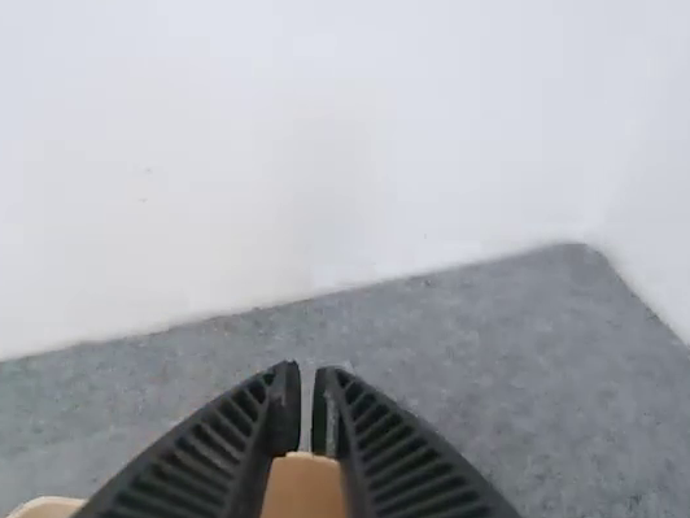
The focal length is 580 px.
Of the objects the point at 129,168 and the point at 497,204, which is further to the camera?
the point at 497,204

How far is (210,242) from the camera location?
0.456 meters

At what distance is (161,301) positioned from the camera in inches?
18.79

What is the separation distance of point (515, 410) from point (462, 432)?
0.162ft

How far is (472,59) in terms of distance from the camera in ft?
1.451

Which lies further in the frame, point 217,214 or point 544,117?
point 544,117

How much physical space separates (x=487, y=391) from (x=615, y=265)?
0.223 m

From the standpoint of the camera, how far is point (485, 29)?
0.434 m

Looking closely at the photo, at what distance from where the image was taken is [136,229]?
0.428m

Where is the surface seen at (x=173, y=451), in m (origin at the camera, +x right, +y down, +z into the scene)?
(-0.028, 0.031, 0.094)

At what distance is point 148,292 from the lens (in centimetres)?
46.8

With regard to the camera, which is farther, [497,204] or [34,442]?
[497,204]

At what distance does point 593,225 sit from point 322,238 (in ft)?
1.009

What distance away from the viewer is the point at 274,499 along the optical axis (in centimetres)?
21.8

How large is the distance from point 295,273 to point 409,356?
121mm

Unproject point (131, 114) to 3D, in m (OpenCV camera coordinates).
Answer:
(-0.136, -0.092, 0.375)

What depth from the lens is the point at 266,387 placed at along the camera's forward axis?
11.7 centimetres

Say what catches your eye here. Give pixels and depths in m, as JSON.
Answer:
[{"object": "cups", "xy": [304, 499], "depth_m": 0.220}]
